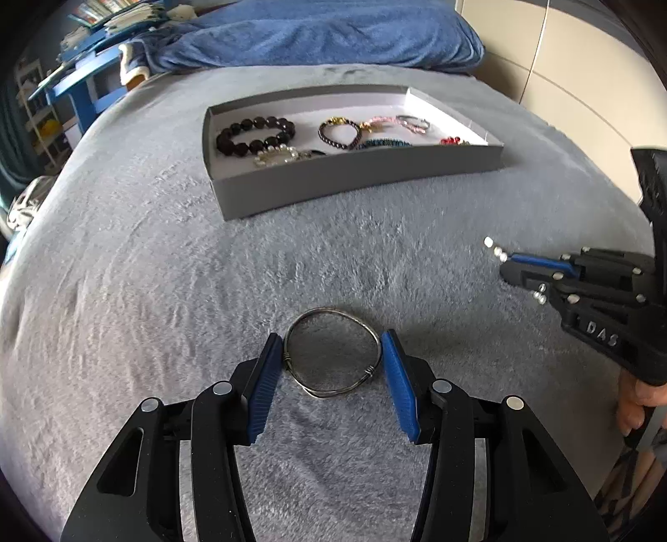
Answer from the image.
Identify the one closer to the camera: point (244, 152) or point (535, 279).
point (535, 279)

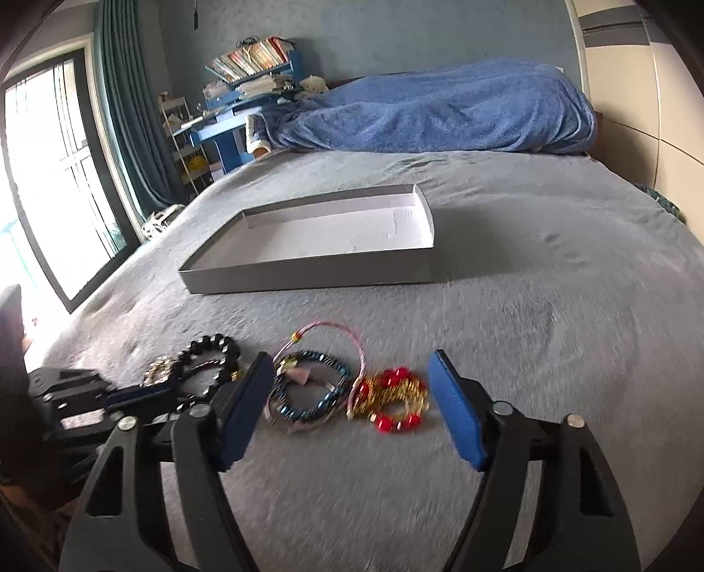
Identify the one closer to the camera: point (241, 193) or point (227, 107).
point (241, 193)

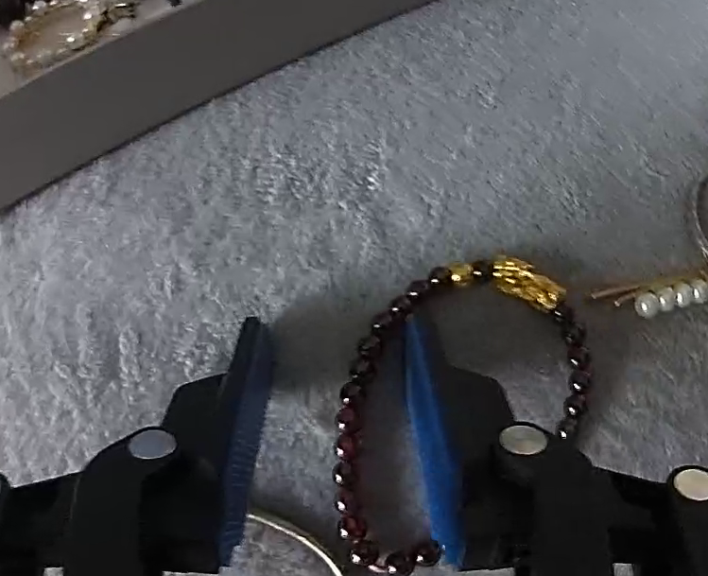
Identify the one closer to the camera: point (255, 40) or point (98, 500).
point (98, 500)

